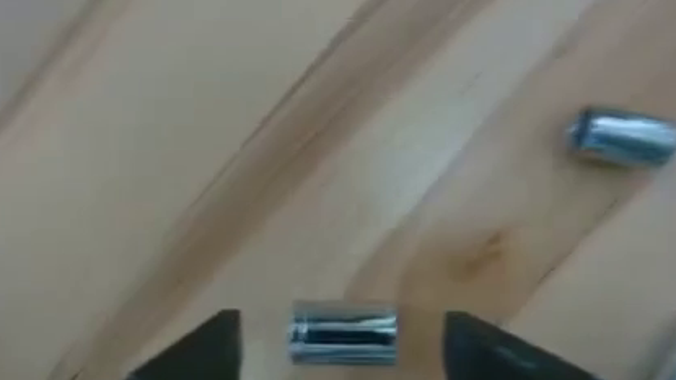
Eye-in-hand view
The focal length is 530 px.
Q: Rotate this image 180 degrees: would the small chrome socket at (623, 137) then appear lower than the small shiny metal socket at (341, 331)?
A: yes
Q: Trimming the picture from its left side, which would disappear sooner: the small shiny metal socket at (341, 331) or the small chrome socket at (623, 137)?
A: the small shiny metal socket
Q: If the robot turns its camera a little to the left, does the small chrome socket at (623, 137) move toward the middle of the view?
A: no
